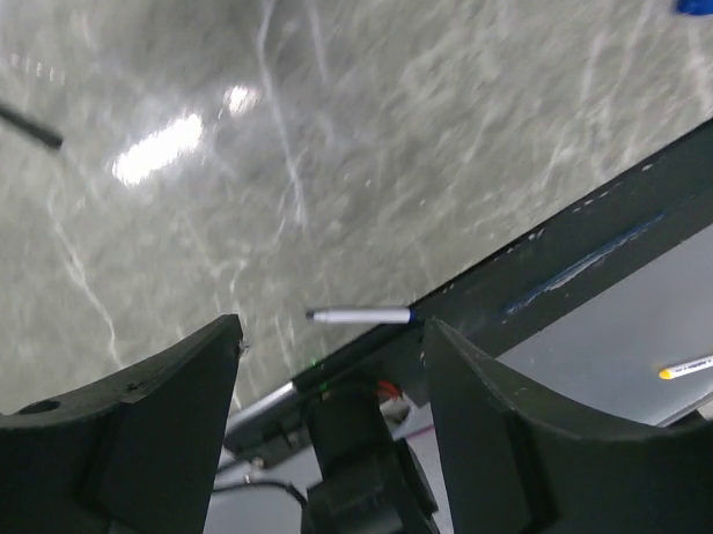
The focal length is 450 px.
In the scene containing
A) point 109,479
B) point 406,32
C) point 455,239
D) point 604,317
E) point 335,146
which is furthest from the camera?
point 604,317

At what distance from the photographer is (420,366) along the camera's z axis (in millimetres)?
400

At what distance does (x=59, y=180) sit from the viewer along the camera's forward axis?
0.225m

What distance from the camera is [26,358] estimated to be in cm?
27.7

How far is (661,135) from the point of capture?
0.343 metres

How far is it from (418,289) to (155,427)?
0.284 meters

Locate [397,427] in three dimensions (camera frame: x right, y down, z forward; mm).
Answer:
(41, 162, 454)

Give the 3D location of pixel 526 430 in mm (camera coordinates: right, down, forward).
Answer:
(24, 23, 65)

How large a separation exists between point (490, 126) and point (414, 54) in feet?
0.239

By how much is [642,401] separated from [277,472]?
1.687 ft

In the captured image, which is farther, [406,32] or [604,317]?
[604,317]

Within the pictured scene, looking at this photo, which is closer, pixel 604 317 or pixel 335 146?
pixel 335 146

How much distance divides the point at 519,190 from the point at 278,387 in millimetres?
242

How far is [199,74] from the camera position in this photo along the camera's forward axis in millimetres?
218

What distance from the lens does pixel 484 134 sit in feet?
0.956

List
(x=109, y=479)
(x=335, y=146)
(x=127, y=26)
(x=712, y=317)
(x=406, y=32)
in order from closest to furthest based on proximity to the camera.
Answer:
(x=109, y=479) → (x=127, y=26) → (x=406, y=32) → (x=335, y=146) → (x=712, y=317)

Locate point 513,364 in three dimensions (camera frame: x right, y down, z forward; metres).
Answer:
(0.158, 0.099, 0.457)

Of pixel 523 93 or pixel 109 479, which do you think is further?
pixel 523 93

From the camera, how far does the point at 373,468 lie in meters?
0.296

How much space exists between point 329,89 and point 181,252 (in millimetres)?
128

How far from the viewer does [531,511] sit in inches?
2.47

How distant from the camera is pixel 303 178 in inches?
10.56

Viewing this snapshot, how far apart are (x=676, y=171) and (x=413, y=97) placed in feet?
0.828
